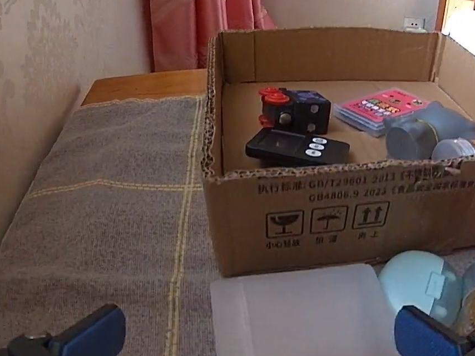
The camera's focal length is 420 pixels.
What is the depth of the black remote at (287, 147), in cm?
29.1
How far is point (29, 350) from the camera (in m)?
0.081
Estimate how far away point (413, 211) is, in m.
0.224
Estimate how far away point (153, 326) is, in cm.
22.5
